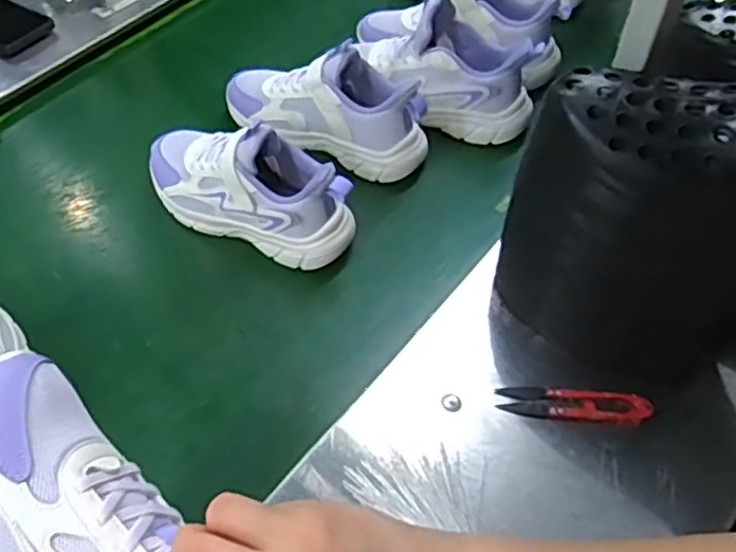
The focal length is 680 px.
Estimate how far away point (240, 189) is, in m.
0.601
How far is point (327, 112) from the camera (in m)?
0.664
